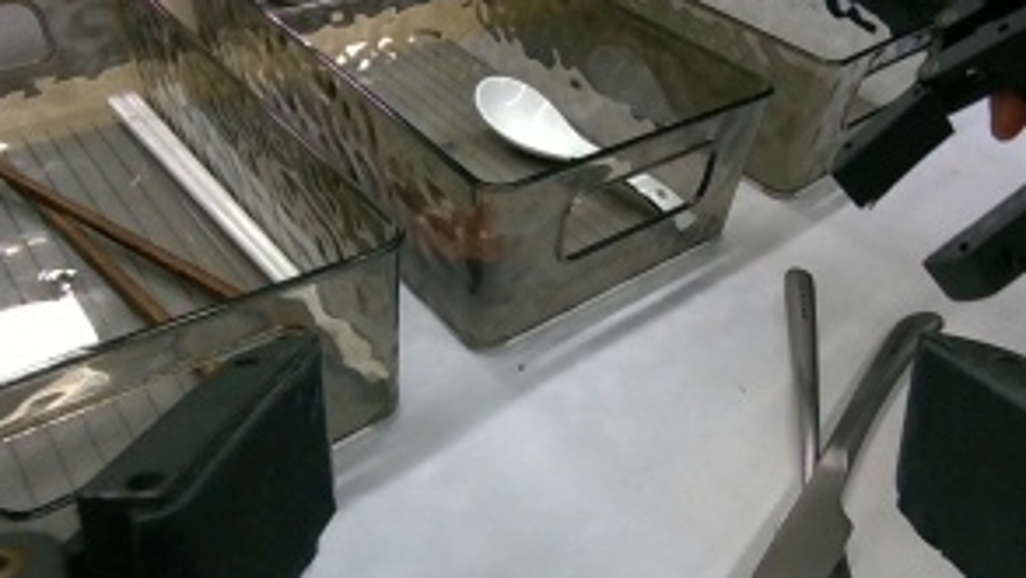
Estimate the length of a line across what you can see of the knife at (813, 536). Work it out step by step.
Real size ≈ 1.9 cm
Endpoints: (786, 521), (841, 552)
Apparent size = √((841 − 786)² + (552 − 521)²) = 63 px
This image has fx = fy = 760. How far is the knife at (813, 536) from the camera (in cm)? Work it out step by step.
Distance = focal length × real size / apparent size = 760 × 1.9 / 63 = 22.9 cm
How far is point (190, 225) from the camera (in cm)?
32.3
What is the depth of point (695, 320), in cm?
32.1
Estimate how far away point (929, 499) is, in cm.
8.9
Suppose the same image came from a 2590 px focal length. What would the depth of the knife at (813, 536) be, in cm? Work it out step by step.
Distance = focal length × real size / apparent size = 2590 × 1.9 / 63 = 78.1 cm
